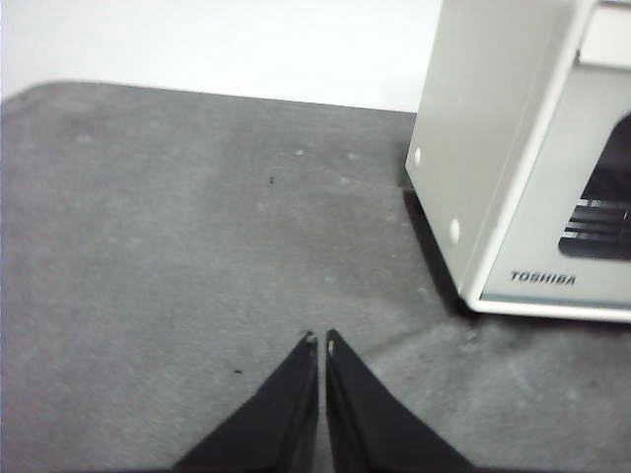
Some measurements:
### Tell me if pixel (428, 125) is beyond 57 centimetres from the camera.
no

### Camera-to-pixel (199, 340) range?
about 26.8 centimetres

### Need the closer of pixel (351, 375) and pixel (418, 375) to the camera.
pixel (351, 375)

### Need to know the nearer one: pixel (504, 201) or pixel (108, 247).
pixel (504, 201)

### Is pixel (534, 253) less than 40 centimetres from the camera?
yes

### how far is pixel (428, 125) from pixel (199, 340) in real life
about 25.2 centimetres

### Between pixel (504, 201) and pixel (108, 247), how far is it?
about 27.4 centimetres

